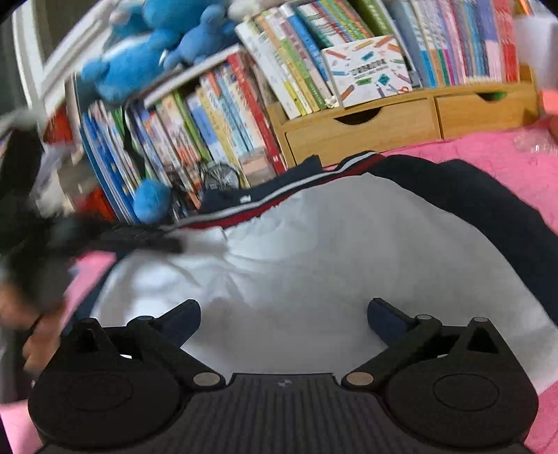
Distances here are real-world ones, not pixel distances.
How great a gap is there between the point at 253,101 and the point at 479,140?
34.0 cm

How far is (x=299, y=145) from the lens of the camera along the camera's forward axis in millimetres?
366

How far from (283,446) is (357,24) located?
0.487m

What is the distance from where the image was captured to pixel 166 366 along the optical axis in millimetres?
60

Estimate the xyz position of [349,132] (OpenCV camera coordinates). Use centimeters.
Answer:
(9.3, -15.5, 34.4)

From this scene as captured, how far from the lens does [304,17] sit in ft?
1.015

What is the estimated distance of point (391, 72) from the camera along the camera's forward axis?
11.44 inches

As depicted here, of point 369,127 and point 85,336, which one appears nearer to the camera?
point 85,336

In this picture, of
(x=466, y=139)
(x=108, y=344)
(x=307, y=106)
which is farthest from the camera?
(x=307, y=106)

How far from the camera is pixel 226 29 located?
328 millimetres

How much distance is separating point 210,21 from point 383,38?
0.271 m

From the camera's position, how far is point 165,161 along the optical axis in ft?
1.409

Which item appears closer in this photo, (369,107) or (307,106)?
(369,107)

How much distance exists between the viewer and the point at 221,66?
340 mm

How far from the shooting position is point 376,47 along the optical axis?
274 millimetres

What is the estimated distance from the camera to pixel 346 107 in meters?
0.331

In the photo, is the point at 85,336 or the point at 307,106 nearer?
the point at 85,336

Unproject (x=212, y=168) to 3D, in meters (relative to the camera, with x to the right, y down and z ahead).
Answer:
(-0.128, -0.129, 0.440)

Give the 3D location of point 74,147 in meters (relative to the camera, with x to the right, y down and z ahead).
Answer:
(-0.433, -0.194, 0.382)

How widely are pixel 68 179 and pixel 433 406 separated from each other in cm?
59.0

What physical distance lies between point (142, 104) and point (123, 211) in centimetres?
21.1

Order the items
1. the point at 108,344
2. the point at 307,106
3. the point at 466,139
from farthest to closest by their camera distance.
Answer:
the point at 307,106 > the point at 466,139 > the point at 108,344

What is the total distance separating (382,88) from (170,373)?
0.390m
